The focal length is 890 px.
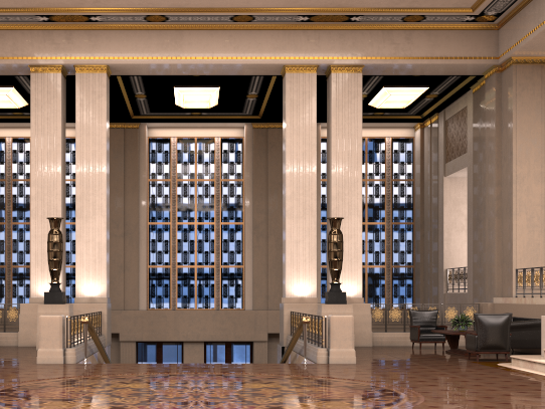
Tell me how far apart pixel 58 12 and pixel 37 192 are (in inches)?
155

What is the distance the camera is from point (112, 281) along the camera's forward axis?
86.5 feet

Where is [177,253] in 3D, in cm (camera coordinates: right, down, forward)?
(-294, 152, 2725)

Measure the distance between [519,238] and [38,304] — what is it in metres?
10.5

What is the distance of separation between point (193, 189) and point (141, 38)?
8018 mm

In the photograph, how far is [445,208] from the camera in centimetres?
2547

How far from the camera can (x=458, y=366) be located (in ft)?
47.2

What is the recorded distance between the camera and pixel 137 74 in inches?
832

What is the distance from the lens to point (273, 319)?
86.3ft

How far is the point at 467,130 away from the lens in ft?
78.0

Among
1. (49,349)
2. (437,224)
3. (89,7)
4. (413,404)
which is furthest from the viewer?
(437,224)

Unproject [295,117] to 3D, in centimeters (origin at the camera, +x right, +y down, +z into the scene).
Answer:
(49, -196, 2050)

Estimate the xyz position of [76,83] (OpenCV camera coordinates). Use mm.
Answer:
(-4438, -2727, 20150)

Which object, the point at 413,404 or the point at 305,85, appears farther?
the point at 305,85

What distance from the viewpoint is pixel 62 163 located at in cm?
2015

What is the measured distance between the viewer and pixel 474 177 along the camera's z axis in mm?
22764

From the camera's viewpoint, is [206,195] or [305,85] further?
[206,195]

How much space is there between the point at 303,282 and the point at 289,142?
10.5 feet

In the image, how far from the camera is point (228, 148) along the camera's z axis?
1092 inches

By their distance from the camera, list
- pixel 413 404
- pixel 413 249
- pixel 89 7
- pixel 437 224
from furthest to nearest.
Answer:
pixel 413 249 > pixel 437 224 > pixel 89 7 > pixel 413 404

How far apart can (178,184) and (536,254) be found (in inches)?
458

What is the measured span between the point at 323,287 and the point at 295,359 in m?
10.00

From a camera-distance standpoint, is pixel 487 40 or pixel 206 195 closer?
pixel 487 40
